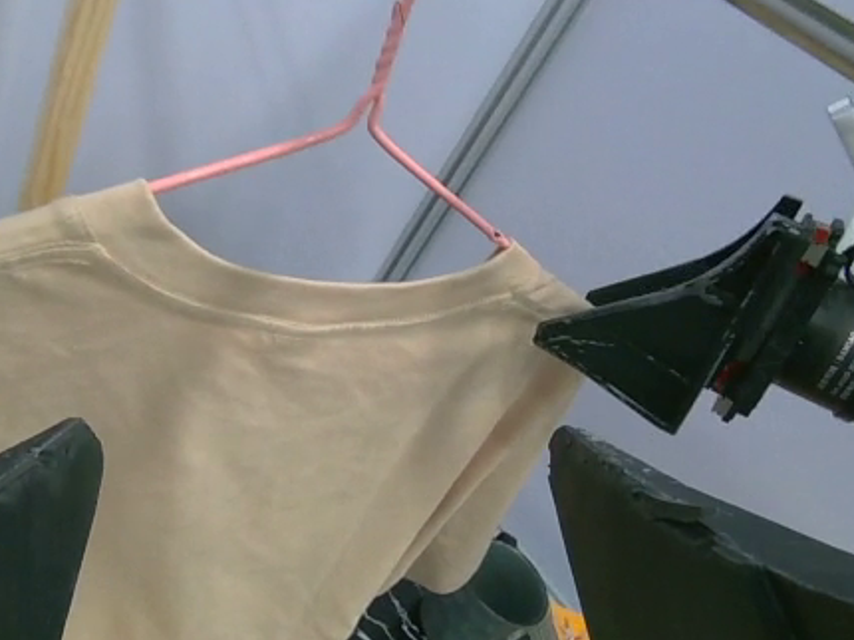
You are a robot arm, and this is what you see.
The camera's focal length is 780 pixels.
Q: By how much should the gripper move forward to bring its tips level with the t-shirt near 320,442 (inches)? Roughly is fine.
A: 5 inches
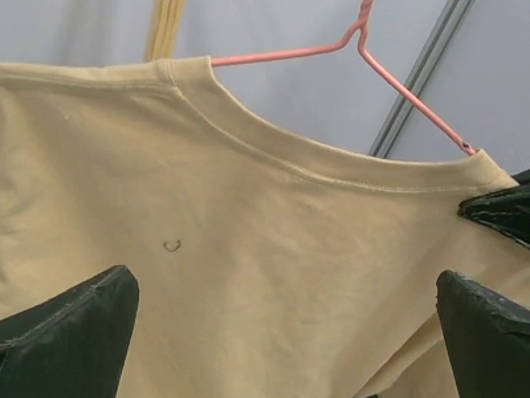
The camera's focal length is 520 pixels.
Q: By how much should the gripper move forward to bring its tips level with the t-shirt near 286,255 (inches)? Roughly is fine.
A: 5 inches
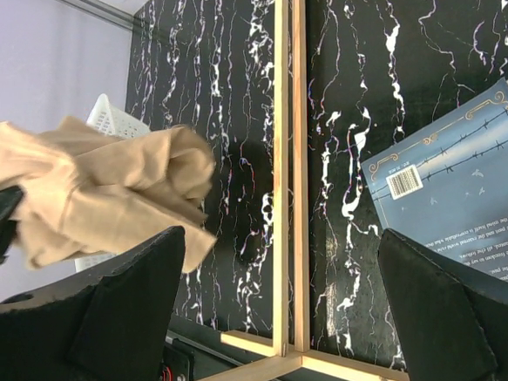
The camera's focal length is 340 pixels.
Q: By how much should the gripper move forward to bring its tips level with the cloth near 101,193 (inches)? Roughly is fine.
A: 6 inches
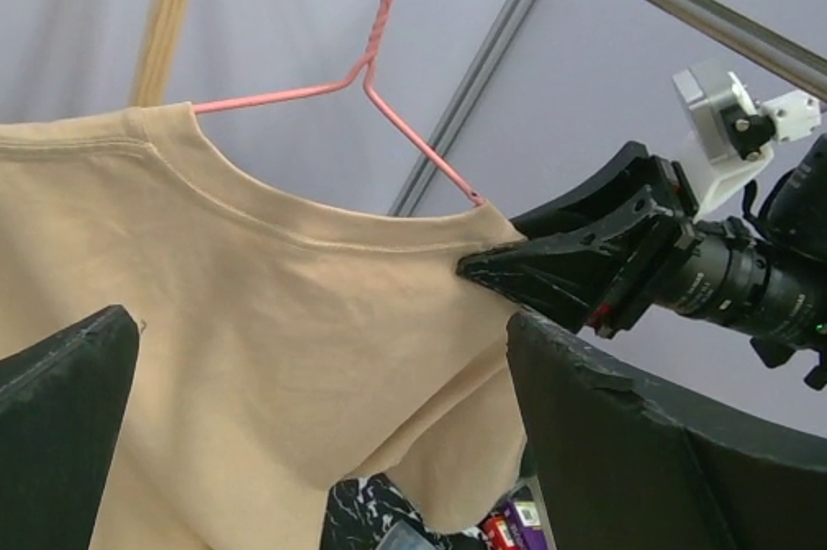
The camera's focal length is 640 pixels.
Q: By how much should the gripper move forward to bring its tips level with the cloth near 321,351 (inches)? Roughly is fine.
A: 5 inches
